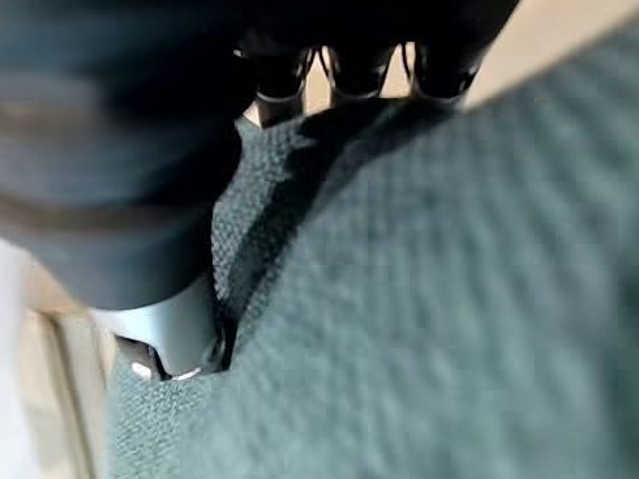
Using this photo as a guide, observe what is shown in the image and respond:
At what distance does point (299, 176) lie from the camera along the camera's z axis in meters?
0.101

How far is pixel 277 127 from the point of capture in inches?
4.27

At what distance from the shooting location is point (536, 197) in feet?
0.177

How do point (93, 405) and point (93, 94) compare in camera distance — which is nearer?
point (93, 94)

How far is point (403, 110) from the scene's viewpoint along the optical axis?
0.087 meters

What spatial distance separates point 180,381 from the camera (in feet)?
0.310

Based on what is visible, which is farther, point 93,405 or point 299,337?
point 93,405

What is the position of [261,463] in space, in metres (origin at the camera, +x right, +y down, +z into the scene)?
(-0.009, 0.036, 0.064)

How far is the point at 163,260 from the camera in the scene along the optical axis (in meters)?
0.065

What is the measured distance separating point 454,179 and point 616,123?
19 millimetres

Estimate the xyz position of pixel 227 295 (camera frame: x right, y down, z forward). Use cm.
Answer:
(-2.3, 1.4, 10.2)

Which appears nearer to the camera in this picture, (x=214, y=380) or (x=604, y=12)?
(x=214, y=380)

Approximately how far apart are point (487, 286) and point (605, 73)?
2.8 centimetres

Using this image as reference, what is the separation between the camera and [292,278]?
0.277 feet

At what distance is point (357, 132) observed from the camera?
9.3 cm

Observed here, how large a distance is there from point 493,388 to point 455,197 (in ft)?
0.089
